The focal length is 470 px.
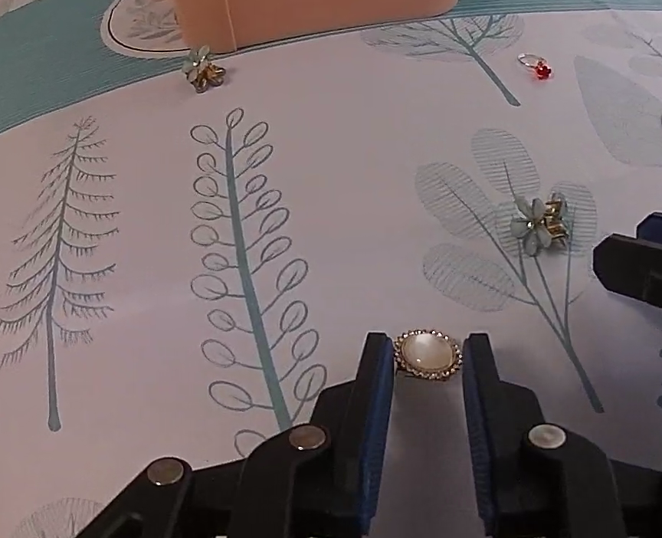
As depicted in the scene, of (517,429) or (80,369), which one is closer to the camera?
(517,429)

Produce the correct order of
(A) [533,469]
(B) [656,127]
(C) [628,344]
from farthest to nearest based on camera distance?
(B) [656,127] → (C) [628,344] → (A) [533,469]

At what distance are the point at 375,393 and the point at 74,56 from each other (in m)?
0.30

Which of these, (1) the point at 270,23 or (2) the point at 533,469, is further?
(1) the point at 270,23

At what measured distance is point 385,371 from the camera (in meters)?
0.11

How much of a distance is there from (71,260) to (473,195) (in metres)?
0.16

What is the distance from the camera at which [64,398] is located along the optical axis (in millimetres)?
145

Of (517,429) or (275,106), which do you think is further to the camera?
(275,106)

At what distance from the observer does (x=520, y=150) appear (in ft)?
0.59

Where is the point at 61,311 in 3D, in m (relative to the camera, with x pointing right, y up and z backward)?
(-0.106, -0.019, -0.162)

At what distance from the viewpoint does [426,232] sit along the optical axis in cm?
16.3

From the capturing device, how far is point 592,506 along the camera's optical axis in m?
0.06

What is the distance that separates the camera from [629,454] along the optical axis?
113mm

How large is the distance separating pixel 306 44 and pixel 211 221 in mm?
119

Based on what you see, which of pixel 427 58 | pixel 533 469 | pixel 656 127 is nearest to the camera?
pixel 533 469

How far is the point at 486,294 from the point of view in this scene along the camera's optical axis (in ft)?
0.48

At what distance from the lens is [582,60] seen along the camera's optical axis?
0.685 ft

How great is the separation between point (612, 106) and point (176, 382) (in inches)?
8.71

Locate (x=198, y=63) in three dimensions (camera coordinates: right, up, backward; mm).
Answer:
(-70, 98, -214)

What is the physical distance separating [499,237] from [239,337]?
0.313ft

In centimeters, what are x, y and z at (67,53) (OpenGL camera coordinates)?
(-19.4, 14.0, -27.0)

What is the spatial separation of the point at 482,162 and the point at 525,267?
0.163 feet

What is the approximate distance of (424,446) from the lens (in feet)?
0.41
